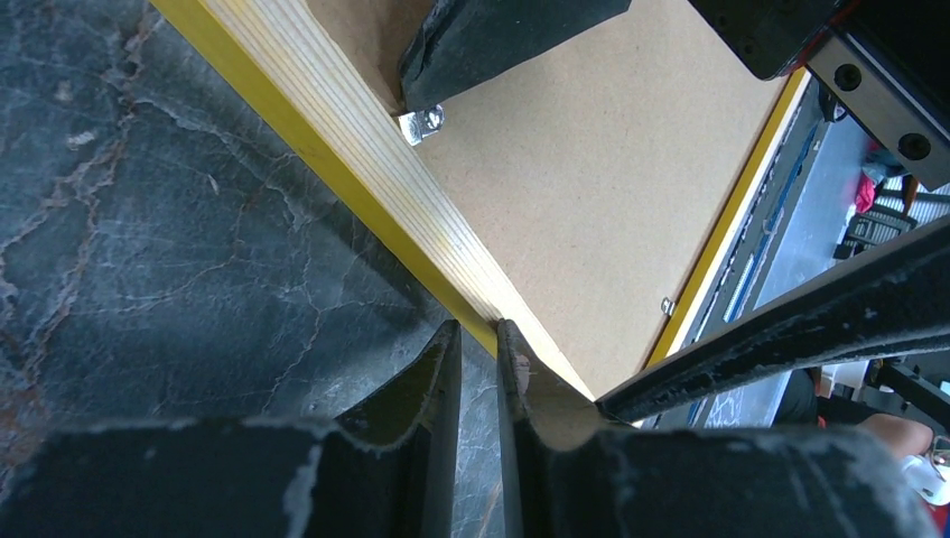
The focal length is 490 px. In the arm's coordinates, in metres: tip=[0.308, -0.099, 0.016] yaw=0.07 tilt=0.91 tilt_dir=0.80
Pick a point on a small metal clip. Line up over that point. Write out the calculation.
Small metal clip: at (420, 123)
Where the gripper would land: (455, 321)
Gap right in the image ≈ -0.017 m
Gap up in the image ≈ 0.061 m
Image right, in the arm's axes = (cos(yaw), sin(yaw)) = (cos(0.07), sin(0.07)) = (0.998, 0.070)
Image up, in the arm's axes = (-sin(yaw), cos(yaw)) = (-0.070, 0.998)
Move = gap right × image right + gap up × image up = -0.017 × (0.998, 0.070) + 0.061 × (-0.070, 0.998) = (-0.021, 0.060) m
Target = tip + move = (0.308, -0.099) + (-0.021, 0.060) = (0.287, -0.039) m
Length of the move = √((-0.021)² + 0.060²) = 0.064 m
Lined up to begin with (within 0.02 m)? 0.064 ≥ 0.02, so no
